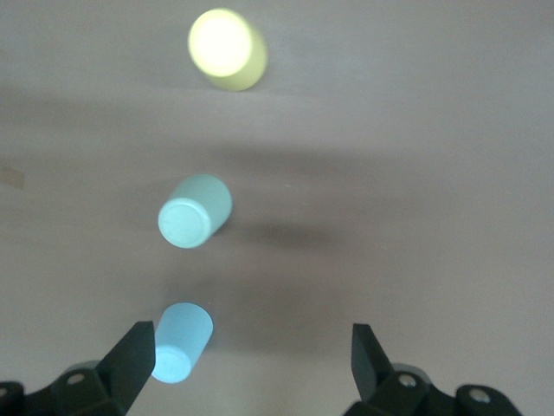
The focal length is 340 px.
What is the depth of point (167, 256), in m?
0.45
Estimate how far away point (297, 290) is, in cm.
46.4
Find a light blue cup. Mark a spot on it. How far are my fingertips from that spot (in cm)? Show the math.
Where the fingertips would meet: pixel (257, 331), depth: about 16.4 cm
Light blue cup: pixel (199, 205), depth: about 34.5 cm
Forward = object depth - fingertip depth = 34.5 - 16.4 = 18.1 cm
Right of the fingertips: about -7.1 cm
Down from the fingertips: about -6.3 cm
Straight-line distance = sqrt(forward^2 + right^2 + down^2) = sqrt(18.1^2 + (-7.1)^2 + (-6.3)^2) = 20.4 cm
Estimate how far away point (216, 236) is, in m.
0.44
